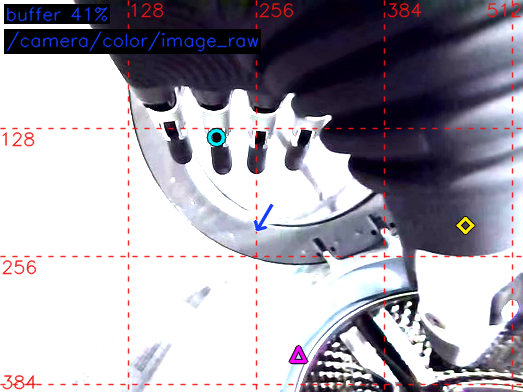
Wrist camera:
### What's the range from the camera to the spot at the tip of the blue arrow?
14.9 in

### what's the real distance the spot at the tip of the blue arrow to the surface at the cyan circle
9.3 in

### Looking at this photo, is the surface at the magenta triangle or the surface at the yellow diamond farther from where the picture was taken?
the surface at the magenta triangle

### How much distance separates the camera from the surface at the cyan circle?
6.3 in

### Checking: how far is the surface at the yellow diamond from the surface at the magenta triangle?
12.4 in

